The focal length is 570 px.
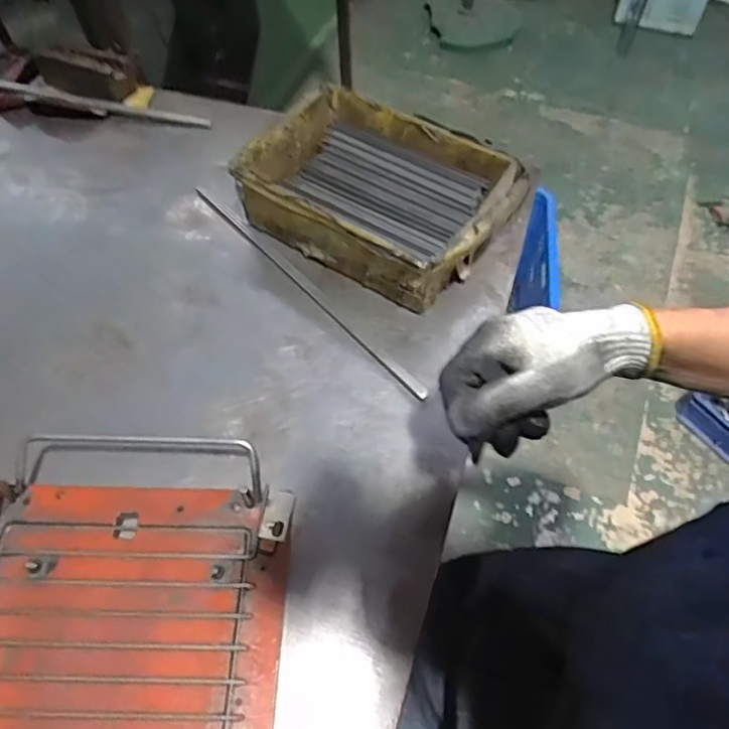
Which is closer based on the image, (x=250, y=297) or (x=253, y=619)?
(x=253, y=619)

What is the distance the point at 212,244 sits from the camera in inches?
23.66

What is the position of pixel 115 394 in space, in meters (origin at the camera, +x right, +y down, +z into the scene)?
(-0.216, 0.026, 0.498)

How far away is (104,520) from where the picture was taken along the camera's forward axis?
43.5cm

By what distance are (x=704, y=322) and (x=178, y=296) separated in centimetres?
44.7

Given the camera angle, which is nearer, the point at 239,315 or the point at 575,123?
the point at 239,315

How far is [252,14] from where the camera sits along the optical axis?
189.6 centimetres

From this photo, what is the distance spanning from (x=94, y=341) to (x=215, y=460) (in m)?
0.172

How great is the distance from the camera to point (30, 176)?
2.264ft

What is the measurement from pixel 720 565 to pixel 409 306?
0.352 metres

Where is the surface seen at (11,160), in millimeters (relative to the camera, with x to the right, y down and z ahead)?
(-433, -250, 705)

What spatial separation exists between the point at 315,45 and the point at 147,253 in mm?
1729

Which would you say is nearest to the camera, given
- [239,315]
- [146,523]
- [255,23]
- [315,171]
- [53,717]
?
[53,717]

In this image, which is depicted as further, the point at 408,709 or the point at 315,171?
the point at 315,171

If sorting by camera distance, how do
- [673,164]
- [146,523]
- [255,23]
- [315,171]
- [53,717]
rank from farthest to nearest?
[255,23] > [673,164] > [315,171] > [146,523] > [53,717]

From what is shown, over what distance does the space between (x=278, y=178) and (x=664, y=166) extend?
1473mm

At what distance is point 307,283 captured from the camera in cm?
56.8

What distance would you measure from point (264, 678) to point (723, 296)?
1497 millimetres

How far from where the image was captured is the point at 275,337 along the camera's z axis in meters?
0.534

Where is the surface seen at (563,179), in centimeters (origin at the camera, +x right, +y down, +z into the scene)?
(57.4, -53.4, 165.9)

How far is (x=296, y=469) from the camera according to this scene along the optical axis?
0.473 metres

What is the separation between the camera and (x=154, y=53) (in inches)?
76.54

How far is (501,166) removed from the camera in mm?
563
